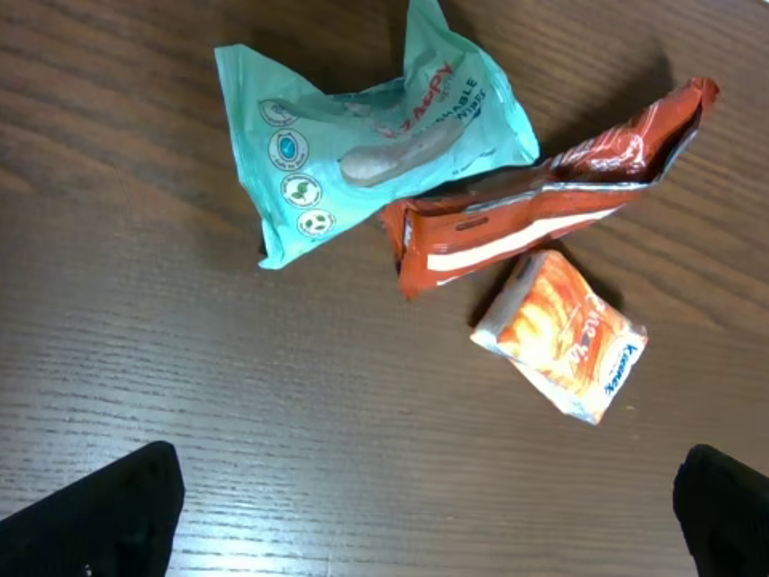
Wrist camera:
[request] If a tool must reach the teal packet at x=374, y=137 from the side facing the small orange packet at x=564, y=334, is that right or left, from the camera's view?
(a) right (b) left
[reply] (a)
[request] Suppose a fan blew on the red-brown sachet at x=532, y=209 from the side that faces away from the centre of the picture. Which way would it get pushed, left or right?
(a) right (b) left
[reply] (b)
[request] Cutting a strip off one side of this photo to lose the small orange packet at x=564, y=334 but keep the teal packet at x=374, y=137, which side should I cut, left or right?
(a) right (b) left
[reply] (a)
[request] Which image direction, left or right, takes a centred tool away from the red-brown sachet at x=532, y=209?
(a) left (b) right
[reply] (a)
